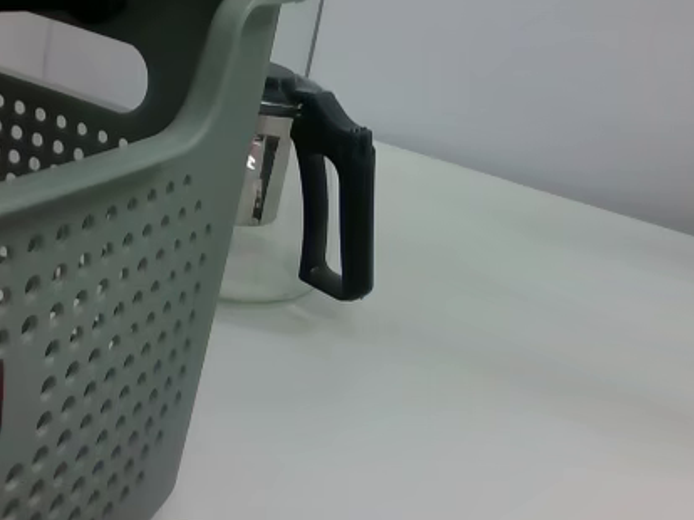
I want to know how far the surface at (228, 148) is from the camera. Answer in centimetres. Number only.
31.0
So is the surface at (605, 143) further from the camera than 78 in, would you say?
no
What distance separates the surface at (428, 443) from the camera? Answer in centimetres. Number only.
47.0
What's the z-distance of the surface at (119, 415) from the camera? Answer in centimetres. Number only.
29.6
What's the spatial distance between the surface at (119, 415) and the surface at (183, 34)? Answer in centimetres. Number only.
14.2
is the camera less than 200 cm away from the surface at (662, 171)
yes
